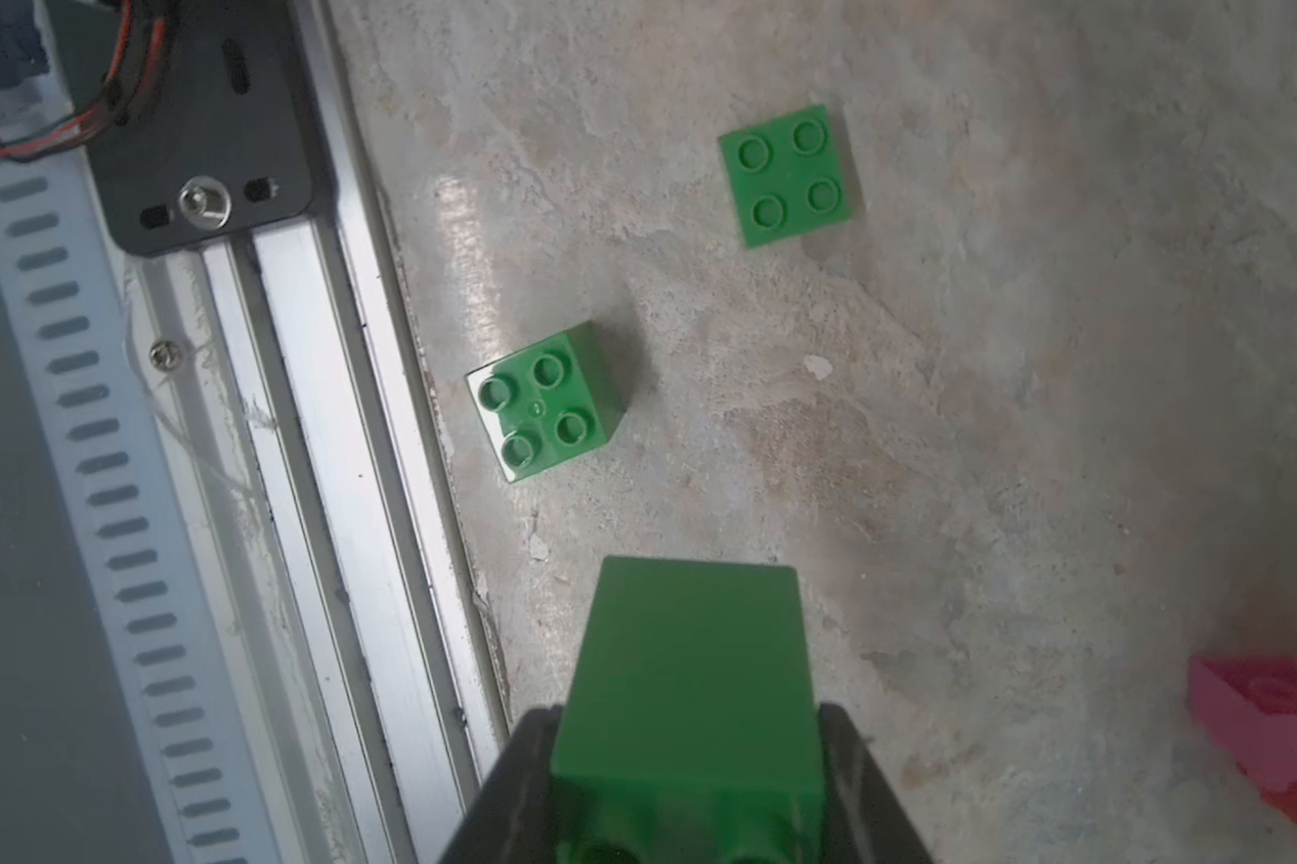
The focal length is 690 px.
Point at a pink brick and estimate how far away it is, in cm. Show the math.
Location: (1296, 731)
Opposite edges: (1283, 656), (1283, 789)
Apparent size = 789 - 656 = 133 px
Actual size ≈ 3.9 cm
Depth = focal length × actual size / apparent size = 690 × 3.9 / 133 = 20.2 cm
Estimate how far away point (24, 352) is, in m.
0.239
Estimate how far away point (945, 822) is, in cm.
24.1
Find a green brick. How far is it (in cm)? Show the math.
Location: (689, 744)
Opposite edges: (557, 739), (819, 739)
Apparent size = 819 - 557 = 262 px
Actual size ≈ 3.0 cm
Depth = focal length × actual size / apparent size = 690 × 3.0 / 262 = 7.9 cm
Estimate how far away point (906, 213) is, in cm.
22.4
